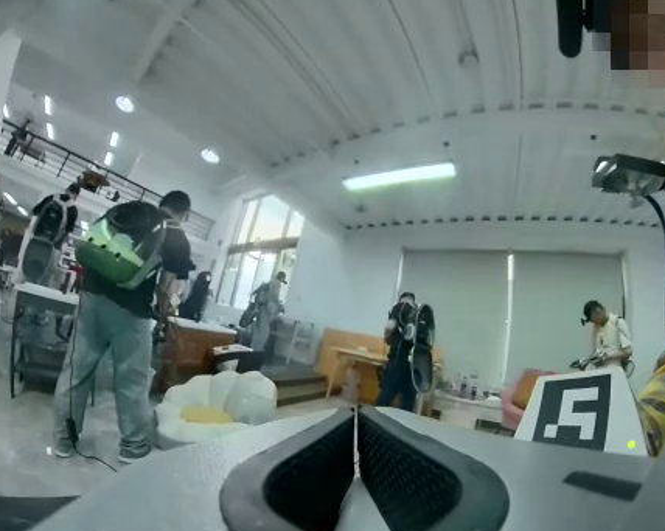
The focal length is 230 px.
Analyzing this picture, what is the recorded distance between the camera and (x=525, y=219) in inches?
110.44

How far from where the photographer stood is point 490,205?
9.228ft

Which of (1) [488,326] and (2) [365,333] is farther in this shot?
(2) [365,333]

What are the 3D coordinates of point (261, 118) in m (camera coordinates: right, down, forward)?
(-0.768, -1.585, 2.325)

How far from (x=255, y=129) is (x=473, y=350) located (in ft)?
13.35

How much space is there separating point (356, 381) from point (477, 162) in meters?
3.24

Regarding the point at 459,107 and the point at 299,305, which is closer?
the point at 459,107

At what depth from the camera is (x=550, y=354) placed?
2.30 meters

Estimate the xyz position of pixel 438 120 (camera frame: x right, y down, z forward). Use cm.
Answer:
(93.7, -135.1, 187.1)

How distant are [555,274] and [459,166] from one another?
2159 millimetres

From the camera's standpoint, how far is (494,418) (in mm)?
2162

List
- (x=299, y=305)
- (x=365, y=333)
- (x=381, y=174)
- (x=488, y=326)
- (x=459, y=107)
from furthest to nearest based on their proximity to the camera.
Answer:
(x=299, y=305), (x=365, y=333), (x=488, y=326), (x=381, y=174), (x=459, y=107)

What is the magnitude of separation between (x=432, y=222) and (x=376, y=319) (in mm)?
1877

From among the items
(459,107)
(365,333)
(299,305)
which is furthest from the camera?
(299,305)

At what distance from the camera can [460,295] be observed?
330.4 cm

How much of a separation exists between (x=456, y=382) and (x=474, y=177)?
108.53 inches

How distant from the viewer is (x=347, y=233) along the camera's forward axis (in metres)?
4.69

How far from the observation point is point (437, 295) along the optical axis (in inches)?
138.49

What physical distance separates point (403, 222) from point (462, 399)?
292.0 cm

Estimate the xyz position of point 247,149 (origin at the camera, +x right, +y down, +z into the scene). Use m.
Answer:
(-1.082, -1.485, 2.828)

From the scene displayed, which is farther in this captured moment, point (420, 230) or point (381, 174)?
point (420, 230)

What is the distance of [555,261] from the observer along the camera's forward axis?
8.531ft

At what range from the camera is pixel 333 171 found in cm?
302.7
